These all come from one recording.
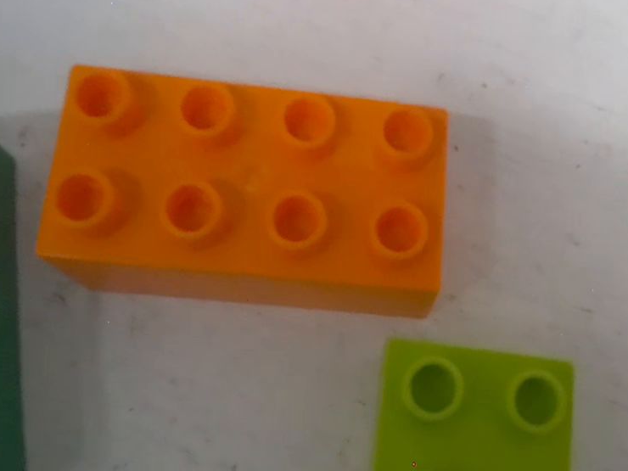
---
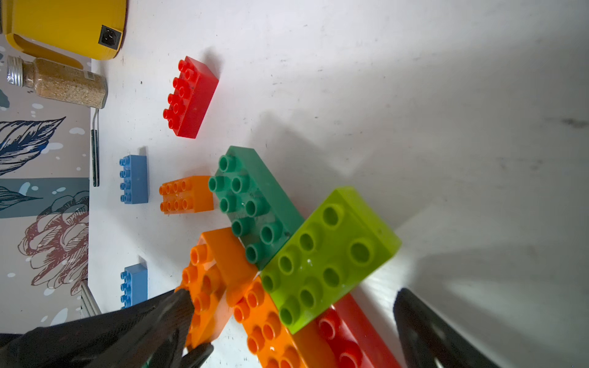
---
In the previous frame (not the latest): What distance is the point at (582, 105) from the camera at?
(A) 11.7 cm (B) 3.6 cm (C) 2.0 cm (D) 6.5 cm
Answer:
A
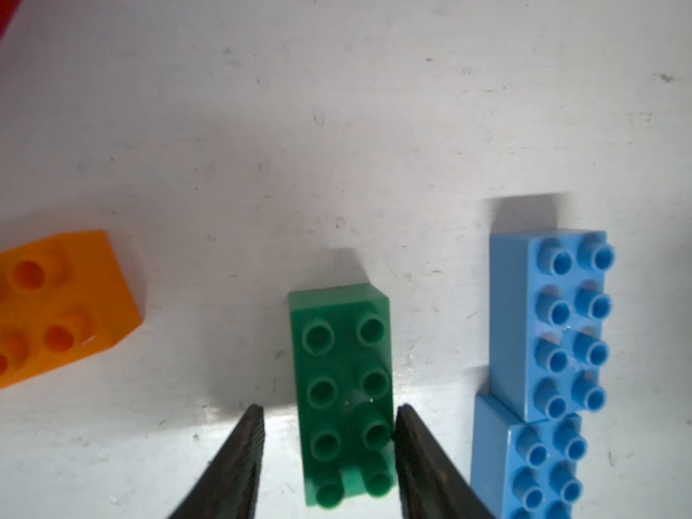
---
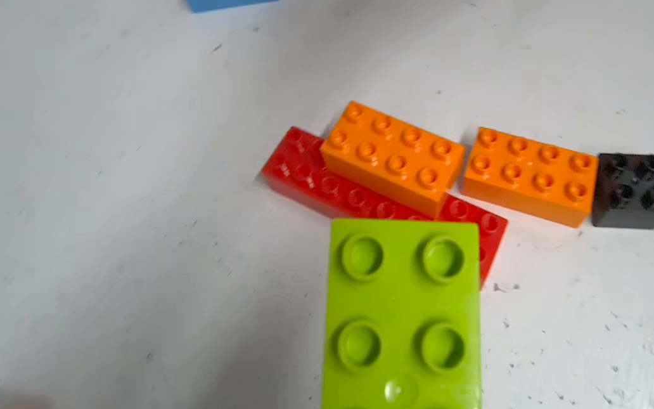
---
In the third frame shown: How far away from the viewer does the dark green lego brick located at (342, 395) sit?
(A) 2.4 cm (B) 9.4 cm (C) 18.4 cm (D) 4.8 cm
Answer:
B
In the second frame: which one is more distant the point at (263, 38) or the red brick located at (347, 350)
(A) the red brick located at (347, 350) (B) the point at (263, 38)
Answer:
B
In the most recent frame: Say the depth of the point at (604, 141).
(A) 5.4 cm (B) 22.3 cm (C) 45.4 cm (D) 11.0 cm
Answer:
B
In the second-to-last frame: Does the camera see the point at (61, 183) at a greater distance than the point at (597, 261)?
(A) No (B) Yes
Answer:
A
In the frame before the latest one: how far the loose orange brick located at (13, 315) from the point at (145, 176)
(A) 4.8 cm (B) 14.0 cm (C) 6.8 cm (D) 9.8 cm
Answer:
A
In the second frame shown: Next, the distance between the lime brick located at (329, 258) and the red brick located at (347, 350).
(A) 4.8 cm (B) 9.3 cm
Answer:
A
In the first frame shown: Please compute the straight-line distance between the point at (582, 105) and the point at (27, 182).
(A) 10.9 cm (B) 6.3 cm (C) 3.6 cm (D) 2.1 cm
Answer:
A
